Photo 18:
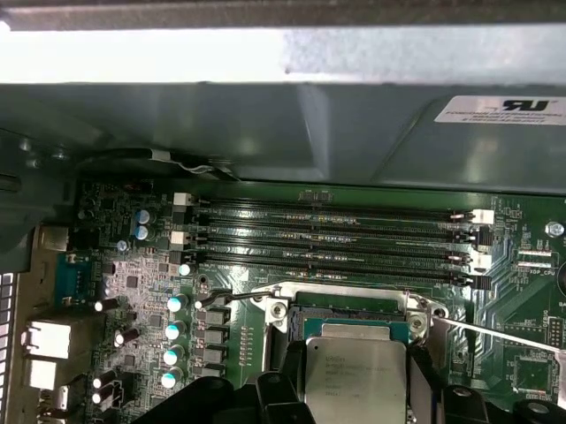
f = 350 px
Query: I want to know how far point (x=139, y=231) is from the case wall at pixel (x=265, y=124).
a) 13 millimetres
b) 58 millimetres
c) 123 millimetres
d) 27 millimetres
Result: c)
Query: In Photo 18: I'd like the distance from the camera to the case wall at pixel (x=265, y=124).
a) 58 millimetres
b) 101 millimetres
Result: b)
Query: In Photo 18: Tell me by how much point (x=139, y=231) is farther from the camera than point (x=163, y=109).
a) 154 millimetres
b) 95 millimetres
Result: b)
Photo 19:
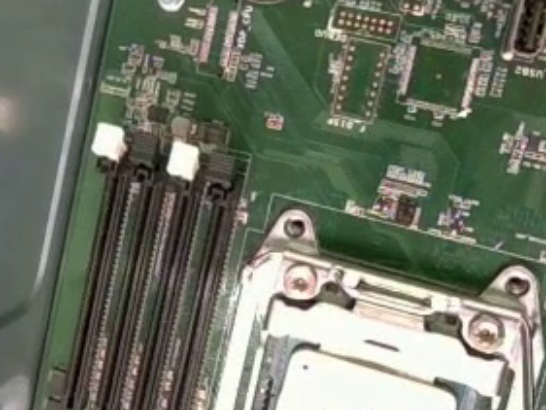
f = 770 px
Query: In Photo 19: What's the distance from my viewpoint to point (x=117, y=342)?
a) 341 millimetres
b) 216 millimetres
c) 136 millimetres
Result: b)
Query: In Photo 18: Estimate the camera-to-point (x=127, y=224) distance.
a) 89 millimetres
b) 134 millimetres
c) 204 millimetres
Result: c)
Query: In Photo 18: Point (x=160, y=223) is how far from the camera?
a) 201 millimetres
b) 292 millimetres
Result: a)
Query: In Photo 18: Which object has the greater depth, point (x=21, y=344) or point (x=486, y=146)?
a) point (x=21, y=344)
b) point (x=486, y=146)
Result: a)
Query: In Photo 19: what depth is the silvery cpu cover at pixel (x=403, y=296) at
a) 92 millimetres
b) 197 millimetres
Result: b)
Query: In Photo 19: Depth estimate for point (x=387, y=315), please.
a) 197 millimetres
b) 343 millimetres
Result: a)
